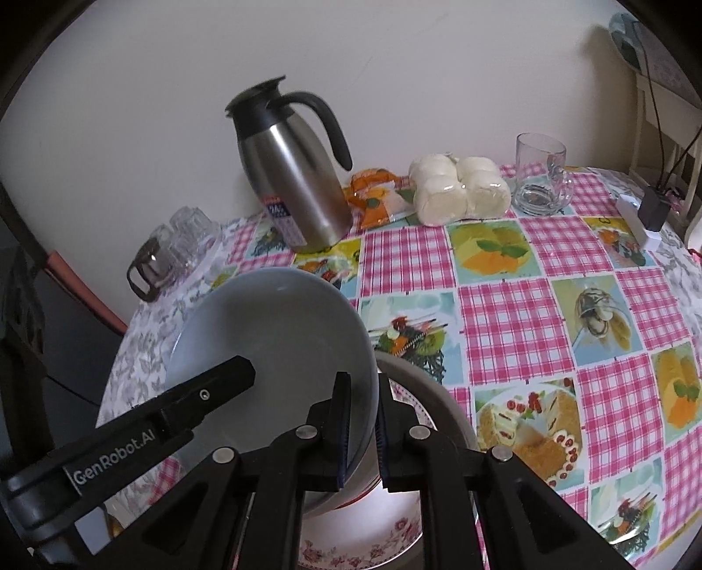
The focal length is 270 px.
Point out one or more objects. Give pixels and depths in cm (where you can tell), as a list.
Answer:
- wider grey plate (435, 395): 19.5 cm
- pale grey-blue bowl (272, 333): 15.0 cm
- glass mug (540, 176)
- plug adapter (650, 211)
- flower-rimmed white plate (360, 539): 15.7 cm
- steel thermos jug (294, 184): 33.4 cm

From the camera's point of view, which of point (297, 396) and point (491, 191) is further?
point (491, 191)

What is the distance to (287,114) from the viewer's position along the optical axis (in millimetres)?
279

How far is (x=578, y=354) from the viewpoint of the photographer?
0.705 feet

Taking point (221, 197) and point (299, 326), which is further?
point (221, 197)

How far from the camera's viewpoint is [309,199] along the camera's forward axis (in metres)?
0.357

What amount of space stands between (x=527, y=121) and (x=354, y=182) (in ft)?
1.263

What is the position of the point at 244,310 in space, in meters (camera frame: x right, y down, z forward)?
(-0.063, 0.001, 0.144)

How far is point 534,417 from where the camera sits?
0.202 m

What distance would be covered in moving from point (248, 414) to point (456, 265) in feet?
0.955

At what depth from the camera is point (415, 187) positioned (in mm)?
366

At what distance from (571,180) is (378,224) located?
0.989 feet

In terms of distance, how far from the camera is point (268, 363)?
0.486 feet

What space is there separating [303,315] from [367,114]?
1.493 ft

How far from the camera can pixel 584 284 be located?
0.251 metres

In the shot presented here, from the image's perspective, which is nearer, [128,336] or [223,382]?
[223,382]

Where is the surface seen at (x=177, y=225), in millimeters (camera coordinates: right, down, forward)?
(-431, -202, 524)

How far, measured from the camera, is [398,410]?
91 mm
